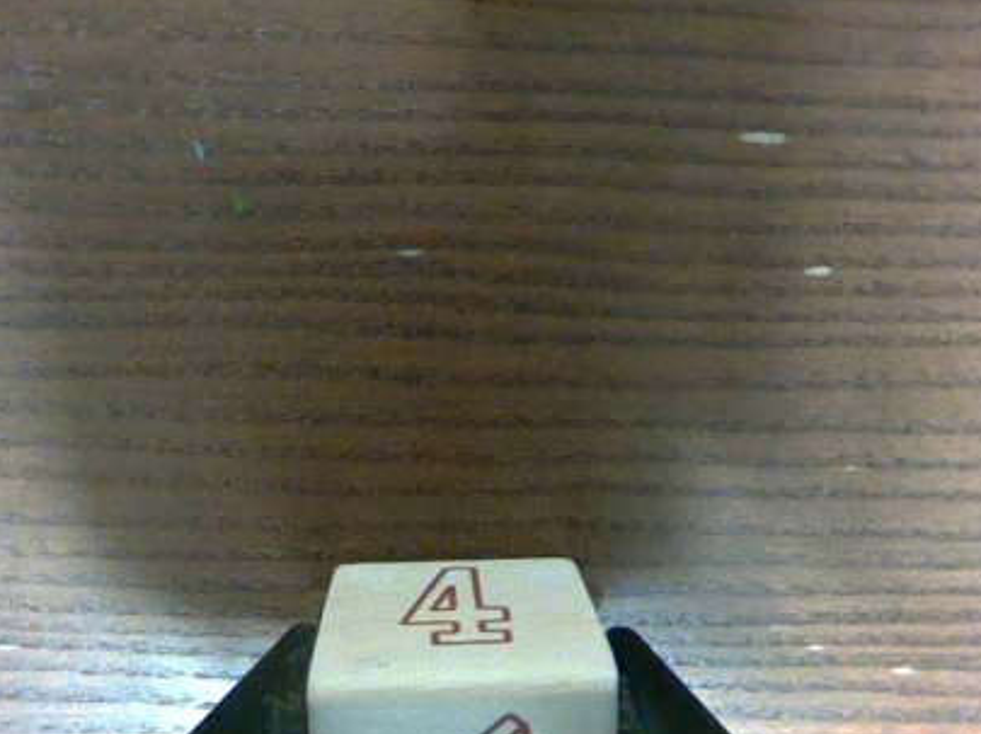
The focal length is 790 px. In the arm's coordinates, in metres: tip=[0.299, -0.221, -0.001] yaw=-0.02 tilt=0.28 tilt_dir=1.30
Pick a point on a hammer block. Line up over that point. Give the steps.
Hammer block: at (463, 669)
Where the gripper would land: (454, 669)
Gap right in the picture ≈ 0.000 m
Gap up in the picture ≈ 0.011 m
Picture right, in the arm's axes = (cos(yaw), sin(yaw)) = (cos(-0.02), sin(-0.02)) = (1.000, -0.020)
Picture up, in the arm's axes = (-sin(yaw), cos(yaw)) = (0.020, 1.000)
Move = gap right · picture right + gap up · picture up = 0.000 · (1.000, -0.020) + 0.011 · (0.020, 1.000) = (0.000, 0.011) m
New position = tip + move = (0.299, -0.221) + (0.000, 0.011) = (0.299, -0.210) m
Length of the move = √(0.000² + 0.011²) = 0.011 m
Already lined up (within 0.02 m)? 0.011 < 0.02, so yes
